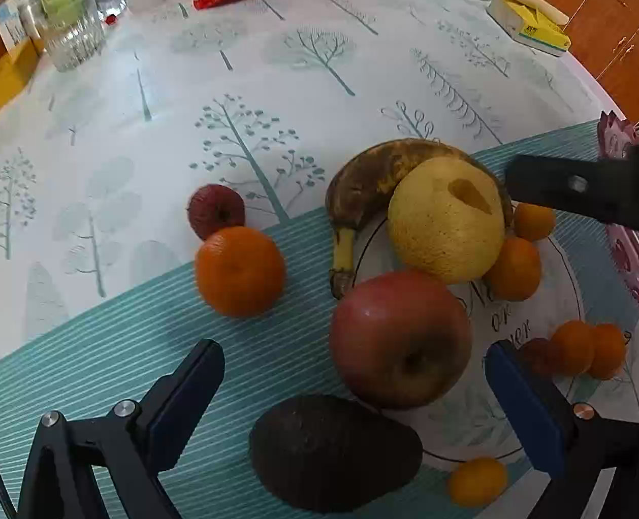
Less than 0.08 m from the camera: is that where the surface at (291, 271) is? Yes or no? No
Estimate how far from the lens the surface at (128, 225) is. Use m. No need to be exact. The depth is 0.18 m.
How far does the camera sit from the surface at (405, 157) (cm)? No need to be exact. Maybe 18 cm.
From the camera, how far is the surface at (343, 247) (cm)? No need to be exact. It's 17 cm away.
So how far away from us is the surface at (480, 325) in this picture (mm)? Somewhere near 175 mm.
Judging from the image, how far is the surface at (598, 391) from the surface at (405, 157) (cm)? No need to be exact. Looks like 25 cm.
